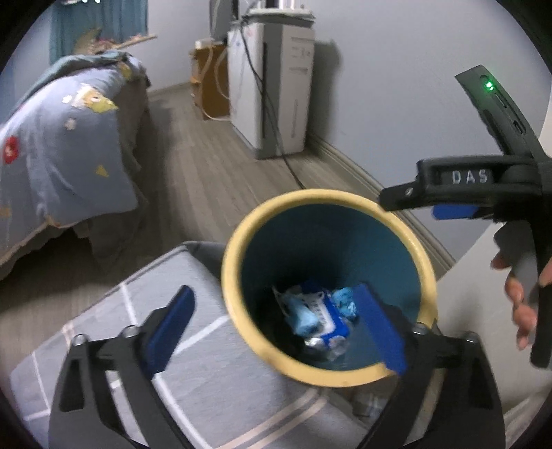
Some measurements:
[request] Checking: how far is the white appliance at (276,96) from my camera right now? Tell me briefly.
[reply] The white appliance at (276,96) sits 673 millimetres from the camera.
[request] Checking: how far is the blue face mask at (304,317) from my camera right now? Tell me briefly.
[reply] The blue face mask at (304,317) sits 342 millimetres from the camera.
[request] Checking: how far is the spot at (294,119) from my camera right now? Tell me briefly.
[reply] The spot at (294,119) sits 779 millimetres from the camera.
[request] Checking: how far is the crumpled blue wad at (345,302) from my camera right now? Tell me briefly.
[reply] The crumpled blue wad at (345,302) sits 376 millimetres from the camera.
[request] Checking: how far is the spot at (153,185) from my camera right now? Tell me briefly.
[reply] The spot at (153,185) sits 728 millimetres from the camera.
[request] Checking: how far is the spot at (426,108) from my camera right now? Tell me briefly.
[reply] The spot at (426,108) sits 392 millimetres from the camera.
